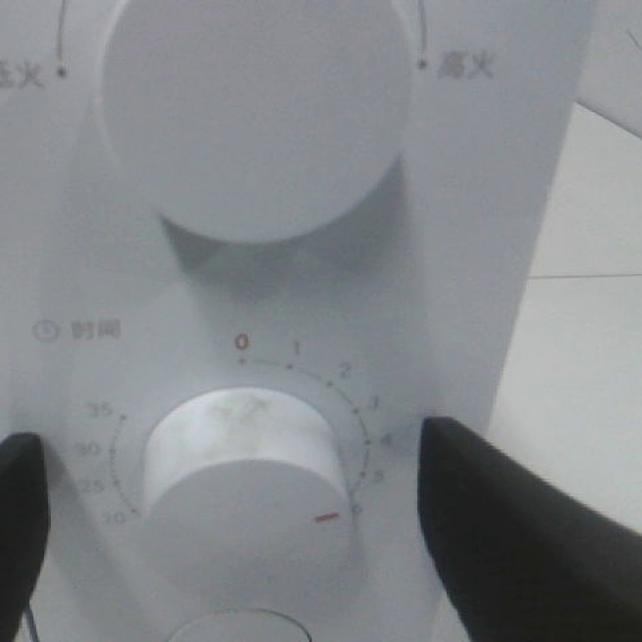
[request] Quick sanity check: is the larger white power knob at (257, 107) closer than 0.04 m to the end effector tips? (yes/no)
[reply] No
